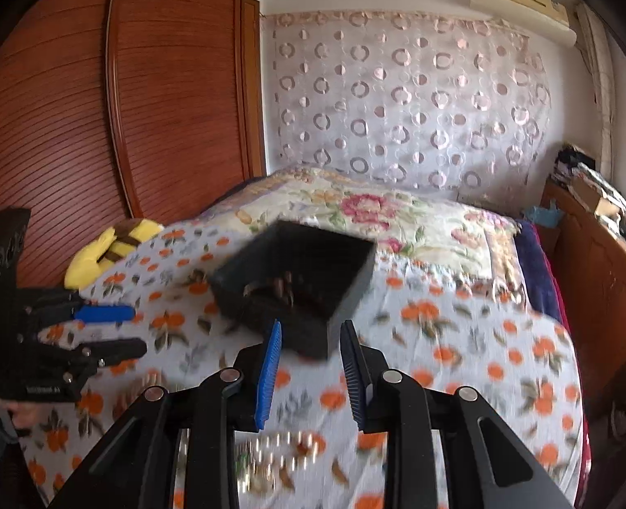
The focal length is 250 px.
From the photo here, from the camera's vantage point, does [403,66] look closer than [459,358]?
No

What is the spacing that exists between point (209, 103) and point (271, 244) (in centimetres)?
103.1

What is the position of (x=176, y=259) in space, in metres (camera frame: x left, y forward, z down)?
(0.206, 0.345, 0.006)

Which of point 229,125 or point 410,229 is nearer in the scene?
point 410,229

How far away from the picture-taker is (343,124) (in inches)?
73.59

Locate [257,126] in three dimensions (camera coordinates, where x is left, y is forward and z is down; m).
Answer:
(0.495, 2.042, -1.159)

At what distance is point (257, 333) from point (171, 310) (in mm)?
116

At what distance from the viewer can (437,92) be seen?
55.70 inches

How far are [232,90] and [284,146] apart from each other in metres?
1.154

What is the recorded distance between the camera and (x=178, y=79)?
74.2 centimetres

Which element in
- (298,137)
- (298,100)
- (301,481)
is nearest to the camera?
(301,481)

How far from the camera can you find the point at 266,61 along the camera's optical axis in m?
1.755

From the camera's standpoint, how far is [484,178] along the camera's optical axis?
5.136 ft

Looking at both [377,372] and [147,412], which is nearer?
[147,412]

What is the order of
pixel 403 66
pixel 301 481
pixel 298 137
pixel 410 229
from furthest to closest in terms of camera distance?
1. pixel 298 137
2. pixel 403 66
3. pixel 410 229
4. pixel 301 481

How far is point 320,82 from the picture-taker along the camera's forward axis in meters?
1.729

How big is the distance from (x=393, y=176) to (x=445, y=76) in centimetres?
95.4

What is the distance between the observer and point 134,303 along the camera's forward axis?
266 millimetres

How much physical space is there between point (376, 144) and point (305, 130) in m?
0.623

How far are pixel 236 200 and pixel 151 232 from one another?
1.697 feet

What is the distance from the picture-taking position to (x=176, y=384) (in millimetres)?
184

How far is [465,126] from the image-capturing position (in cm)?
145.3

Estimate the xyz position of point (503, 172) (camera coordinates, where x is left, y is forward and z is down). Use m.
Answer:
(-1.452, 1.453, -0.641)
